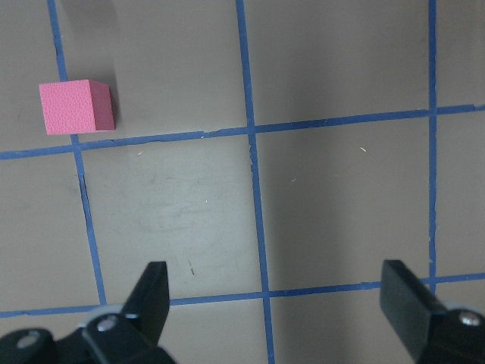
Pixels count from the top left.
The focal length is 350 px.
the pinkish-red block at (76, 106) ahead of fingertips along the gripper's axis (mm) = 268
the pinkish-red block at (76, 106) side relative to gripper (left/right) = left
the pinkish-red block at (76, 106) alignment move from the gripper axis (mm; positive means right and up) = [-218, 71]
